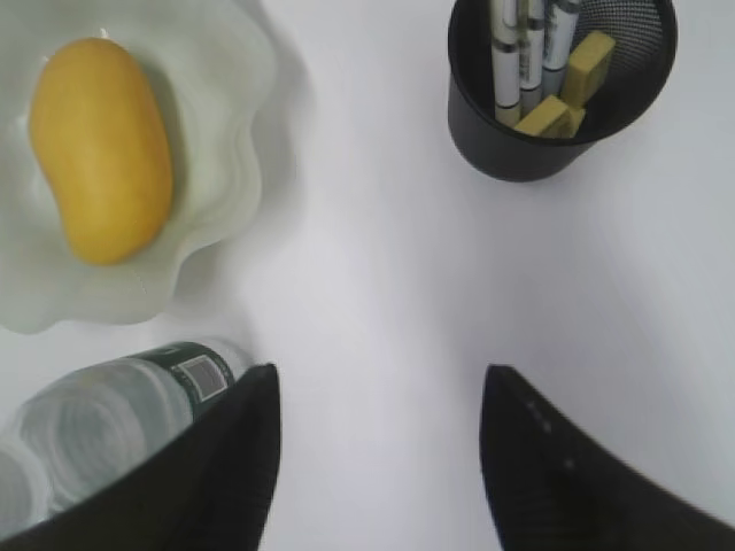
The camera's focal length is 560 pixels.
The gripper is lined up with the bottle @ (90,427) once it moves 10 cm to the left and 5 cm down.
According to the wrist camera, the pen holder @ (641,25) sits relative to the claw's center line at 8 cm up.
The distance between the lens and the pen holder is 22 cm.
